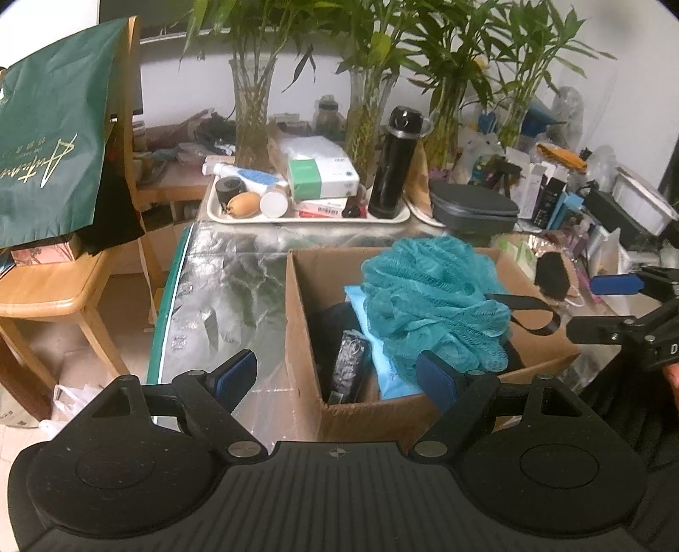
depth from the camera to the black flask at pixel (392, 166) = 584 millimeters
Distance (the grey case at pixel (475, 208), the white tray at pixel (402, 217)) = 162 millimeters
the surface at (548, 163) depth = 770 millimeters
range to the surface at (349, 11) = 461 millimeters
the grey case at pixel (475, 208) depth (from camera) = 603 millimeters
